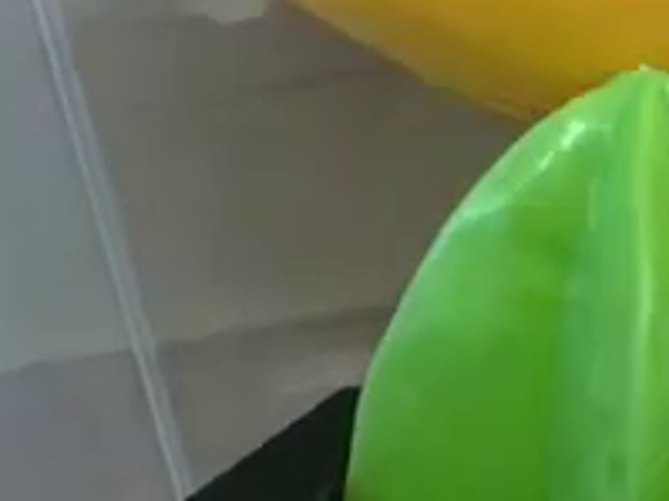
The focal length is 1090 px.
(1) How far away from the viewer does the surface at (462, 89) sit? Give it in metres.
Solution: 0.101 metres.
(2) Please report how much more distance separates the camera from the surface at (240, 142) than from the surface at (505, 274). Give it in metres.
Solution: 0.043 metres farther.
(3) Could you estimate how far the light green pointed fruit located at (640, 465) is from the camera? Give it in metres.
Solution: Close to 0.073 metres.
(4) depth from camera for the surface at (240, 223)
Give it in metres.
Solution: I'd estimate 0.128 metres.
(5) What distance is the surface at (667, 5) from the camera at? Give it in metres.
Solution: I'd say 0.087 metres.
